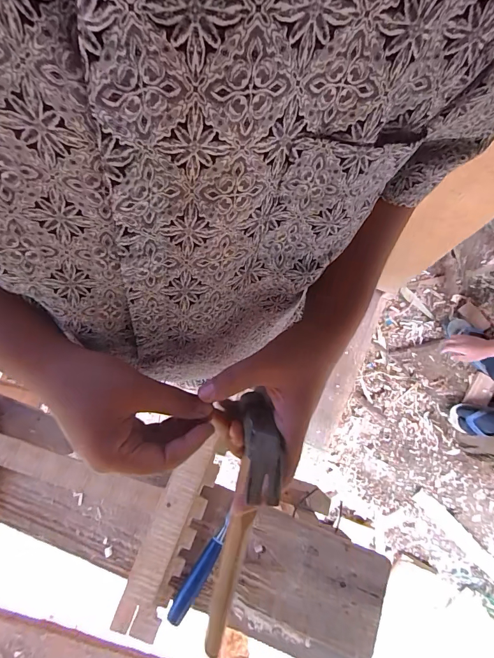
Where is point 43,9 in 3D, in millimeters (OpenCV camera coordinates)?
(-70, -110, 121)

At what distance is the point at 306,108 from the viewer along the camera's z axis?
16.9 cm

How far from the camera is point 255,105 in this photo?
156mm

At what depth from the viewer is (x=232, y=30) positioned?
13.5 cm

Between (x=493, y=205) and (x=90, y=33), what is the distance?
78.3 cm

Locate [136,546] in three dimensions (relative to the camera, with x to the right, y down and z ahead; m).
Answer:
(-0.159, 0.311, 0.530)

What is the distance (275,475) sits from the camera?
0.271 meters

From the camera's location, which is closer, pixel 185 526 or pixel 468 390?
pixel 185 526

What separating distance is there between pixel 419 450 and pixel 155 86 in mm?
1380

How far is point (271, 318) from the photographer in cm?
34.9

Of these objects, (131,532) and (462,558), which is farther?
(462,558)

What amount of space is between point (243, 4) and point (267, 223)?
11.2 cm

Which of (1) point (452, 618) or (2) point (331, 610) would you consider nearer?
(2) point (331, 610)

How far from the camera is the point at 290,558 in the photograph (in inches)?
20.47

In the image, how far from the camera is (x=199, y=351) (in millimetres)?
324

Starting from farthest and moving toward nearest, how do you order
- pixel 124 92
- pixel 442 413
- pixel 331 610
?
1. pixel 442 413
2. pixel 331 610
3. pixel 124 92

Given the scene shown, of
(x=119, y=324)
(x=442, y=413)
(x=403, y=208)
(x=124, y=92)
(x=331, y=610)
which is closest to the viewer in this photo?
(x=124, y=92)

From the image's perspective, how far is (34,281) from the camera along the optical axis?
0.758 feet

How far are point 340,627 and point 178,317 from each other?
0.491 metres

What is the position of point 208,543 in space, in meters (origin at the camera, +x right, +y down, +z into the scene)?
(-0.054, 0.305, 0.524)

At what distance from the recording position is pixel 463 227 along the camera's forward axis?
2.545ft

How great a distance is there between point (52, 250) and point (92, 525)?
47.5cm

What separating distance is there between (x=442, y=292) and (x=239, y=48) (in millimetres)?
1403
